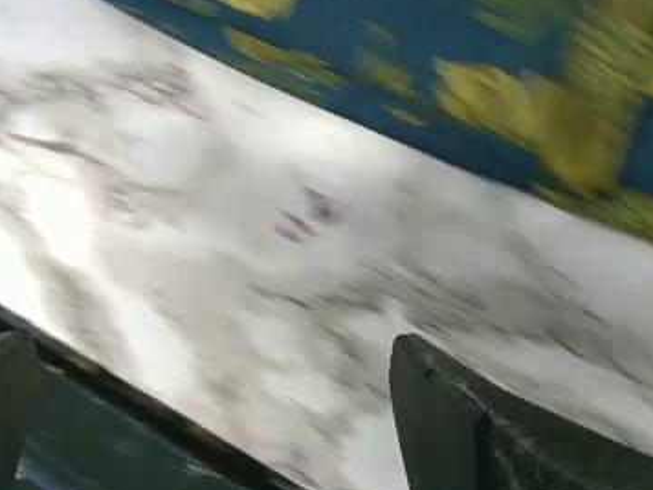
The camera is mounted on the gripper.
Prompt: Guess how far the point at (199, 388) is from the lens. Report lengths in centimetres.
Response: In this image, the depth of the point at (199, 388) is roughly 24.0 centimetres.

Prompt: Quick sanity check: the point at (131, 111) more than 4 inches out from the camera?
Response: yes

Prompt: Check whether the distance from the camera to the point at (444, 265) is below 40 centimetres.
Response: yes

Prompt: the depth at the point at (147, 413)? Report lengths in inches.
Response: From the lens, the point at (147, 413) is about 10.2 inches away.

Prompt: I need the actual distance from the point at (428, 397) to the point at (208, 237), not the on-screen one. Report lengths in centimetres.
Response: As the crow flies, the point at (428, 397) to the point at (208, 237) is 11.4 centimetres.

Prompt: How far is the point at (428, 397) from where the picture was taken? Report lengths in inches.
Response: The point at (428, 397) sits 4.8 inches from the camera.

